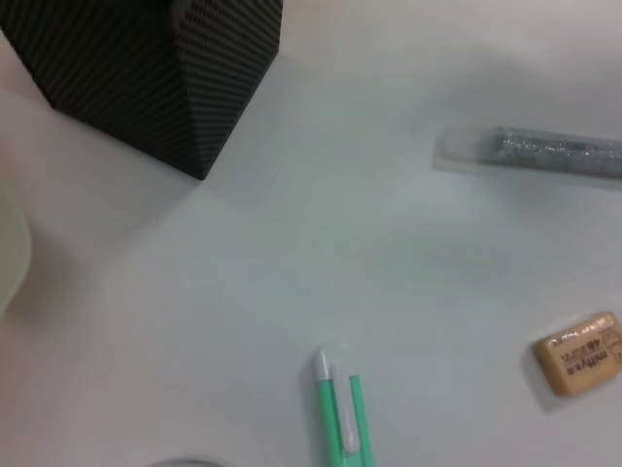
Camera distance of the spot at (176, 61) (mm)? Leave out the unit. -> 159
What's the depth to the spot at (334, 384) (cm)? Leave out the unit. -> 21.1
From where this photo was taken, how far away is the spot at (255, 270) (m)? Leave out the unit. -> 0.232
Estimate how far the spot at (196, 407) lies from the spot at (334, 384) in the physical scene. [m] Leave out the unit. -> 0.051
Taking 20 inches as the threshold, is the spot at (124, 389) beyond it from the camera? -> No.
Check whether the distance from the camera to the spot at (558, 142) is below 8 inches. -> No.
